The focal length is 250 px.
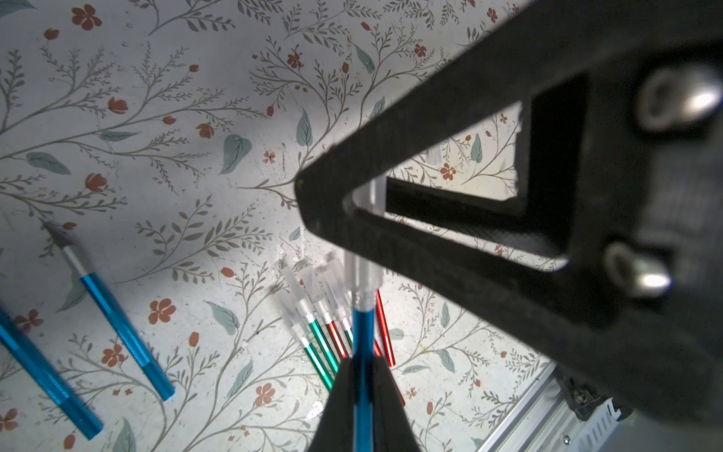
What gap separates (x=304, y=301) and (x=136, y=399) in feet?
0.405

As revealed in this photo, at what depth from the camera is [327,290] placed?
21.2 centimetres

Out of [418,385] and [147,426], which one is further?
[418,385]

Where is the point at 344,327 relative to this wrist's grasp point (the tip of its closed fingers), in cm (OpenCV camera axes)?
(-1.4, 3.3, 12.5)

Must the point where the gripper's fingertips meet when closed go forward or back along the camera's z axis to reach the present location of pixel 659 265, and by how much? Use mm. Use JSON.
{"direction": "back", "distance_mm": 59}

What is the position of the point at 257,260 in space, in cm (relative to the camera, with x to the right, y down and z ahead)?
(-8.3, 2.6, 20.3)

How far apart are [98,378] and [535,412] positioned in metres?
0.408

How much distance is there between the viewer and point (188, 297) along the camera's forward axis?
0.185 metres

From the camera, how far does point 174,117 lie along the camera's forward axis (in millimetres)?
191

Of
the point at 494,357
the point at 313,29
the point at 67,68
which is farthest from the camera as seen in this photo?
the point at 494,357

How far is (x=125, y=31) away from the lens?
0.605ft

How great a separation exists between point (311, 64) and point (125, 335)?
9.53 inches

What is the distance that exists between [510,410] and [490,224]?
0.985ft

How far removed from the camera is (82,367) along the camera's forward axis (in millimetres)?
162

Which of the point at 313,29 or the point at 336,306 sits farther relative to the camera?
the point at 313,29

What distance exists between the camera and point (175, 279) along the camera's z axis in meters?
0.183

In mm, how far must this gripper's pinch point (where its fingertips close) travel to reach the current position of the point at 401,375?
169

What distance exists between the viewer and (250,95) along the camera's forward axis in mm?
211

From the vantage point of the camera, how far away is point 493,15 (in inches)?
12.43

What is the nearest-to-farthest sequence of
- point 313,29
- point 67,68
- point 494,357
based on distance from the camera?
point 67,68, point 313,29, point 494,357

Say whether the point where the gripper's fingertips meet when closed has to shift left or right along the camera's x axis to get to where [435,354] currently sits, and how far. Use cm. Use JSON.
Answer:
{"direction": "right", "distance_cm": 7.5}

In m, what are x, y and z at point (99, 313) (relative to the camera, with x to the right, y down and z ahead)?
(-0.173, 0.054, 0.167)

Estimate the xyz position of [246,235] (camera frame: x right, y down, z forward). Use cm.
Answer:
(-9.1, 0.7, 20.2)

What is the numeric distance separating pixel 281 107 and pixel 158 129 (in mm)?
92

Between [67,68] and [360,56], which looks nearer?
[67,68]

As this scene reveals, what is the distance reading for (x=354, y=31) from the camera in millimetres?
248

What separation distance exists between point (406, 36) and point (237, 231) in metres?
0.251
